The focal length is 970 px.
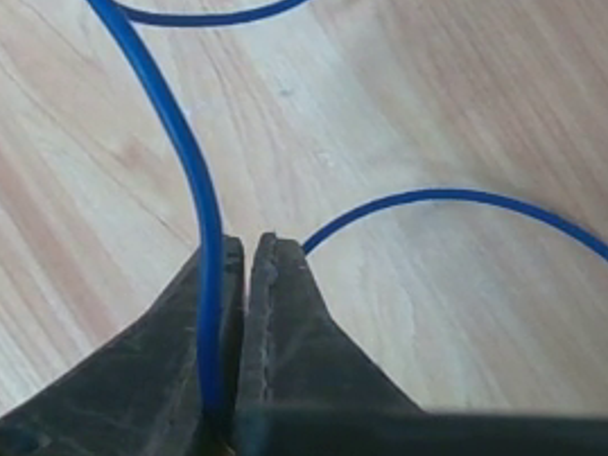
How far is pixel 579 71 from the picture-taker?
6.14 inches

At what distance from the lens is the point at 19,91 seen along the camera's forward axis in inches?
7.96

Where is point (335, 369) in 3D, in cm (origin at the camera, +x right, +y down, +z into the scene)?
(0.3, 1.3, 9.3)

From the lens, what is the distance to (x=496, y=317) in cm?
18.0

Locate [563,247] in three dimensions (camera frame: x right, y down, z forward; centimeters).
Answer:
(4.5, 0.3, 16.9)

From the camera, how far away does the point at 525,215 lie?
0.170 m

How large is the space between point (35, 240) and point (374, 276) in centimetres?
8.0

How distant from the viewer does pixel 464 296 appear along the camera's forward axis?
181mm

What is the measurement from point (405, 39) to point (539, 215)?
0.038 meters

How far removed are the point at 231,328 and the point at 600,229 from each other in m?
0.084

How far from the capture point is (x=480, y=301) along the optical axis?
7.08 inches

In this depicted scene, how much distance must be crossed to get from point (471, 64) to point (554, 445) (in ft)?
0.440

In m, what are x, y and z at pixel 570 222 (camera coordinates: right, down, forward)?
(0.045, -0.001, 0.167)

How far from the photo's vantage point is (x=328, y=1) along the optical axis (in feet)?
0.549

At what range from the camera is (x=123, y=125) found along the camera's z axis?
0.640ft

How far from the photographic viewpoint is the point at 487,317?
18.1 cm

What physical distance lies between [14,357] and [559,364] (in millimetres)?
129
